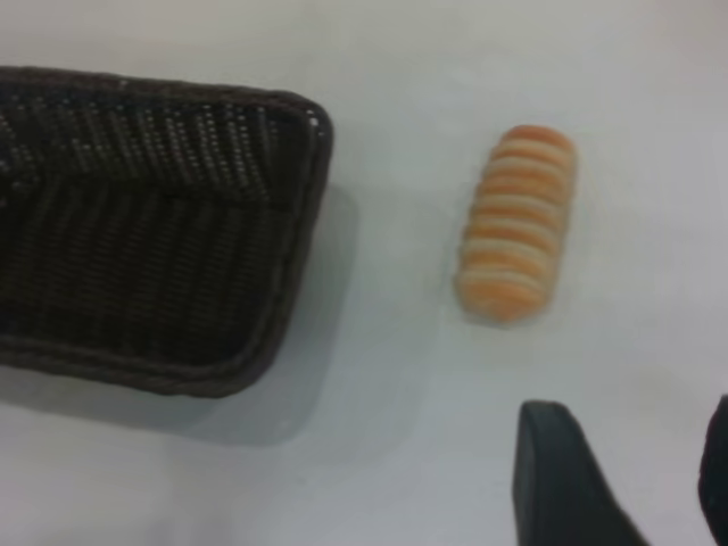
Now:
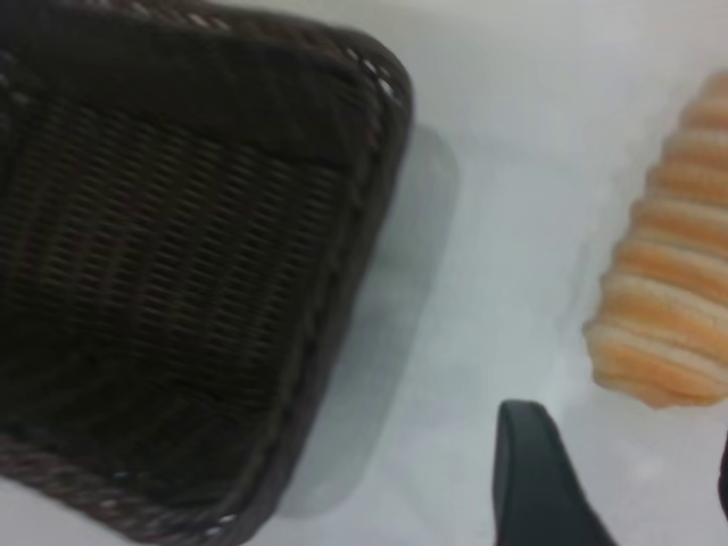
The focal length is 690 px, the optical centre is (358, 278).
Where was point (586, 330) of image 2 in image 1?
[454, 280]
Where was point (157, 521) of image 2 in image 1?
[188, 378]
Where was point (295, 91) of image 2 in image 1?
[250, 142]
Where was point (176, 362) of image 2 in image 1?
[160, 347]
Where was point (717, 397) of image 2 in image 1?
[536, 300]
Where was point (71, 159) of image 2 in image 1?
[62, 223]
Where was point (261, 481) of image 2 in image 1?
[258, 346]
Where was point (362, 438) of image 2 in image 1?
[309, 382]
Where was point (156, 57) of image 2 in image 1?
[150, 130]
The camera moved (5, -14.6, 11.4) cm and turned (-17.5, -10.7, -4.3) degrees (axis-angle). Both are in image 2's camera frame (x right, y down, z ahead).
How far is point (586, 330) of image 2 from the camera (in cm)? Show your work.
In image 1: (454, 280)
Lens distortion: small
Corrected for the turn = (454, 280) rotated by (17.5, 10.7, 4.3) degrees = (607, 70)
Disparity in y = 70 − 330 = -260 px
Pixels from centre = 70 − 278 = -208 px
Depth = (focal length × move down − pixels from centre × move ahead) ÷ disparity = (690 × (-14.6) − (-208) × 11.4) ÷ (-260) = (-10074 − (-2371.2)) ÷ (-260) = -7702.8 ÷ (-260) = 29.6 cm
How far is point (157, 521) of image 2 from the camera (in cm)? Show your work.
In image 1: (188, 378)
Lens distortion: small
Corrected for the turn = (188, 378) rotated by (17.5, 10.7, 4.3) degrees = (322, 157)
Disparity in y = 157 − 521 = -364 px
Pixels from centre = 157 − 278 = -121 px
Depth = (focal length × move down − pixels from centre × move ahead) ÷ disparity = (690 × (-14.6) − (-121) × 11.4) ÷ (-364) = (-10074 − (-1379.4)) ÷ (-364) = -8694.6 ÷ (-364) = 23.9 cm
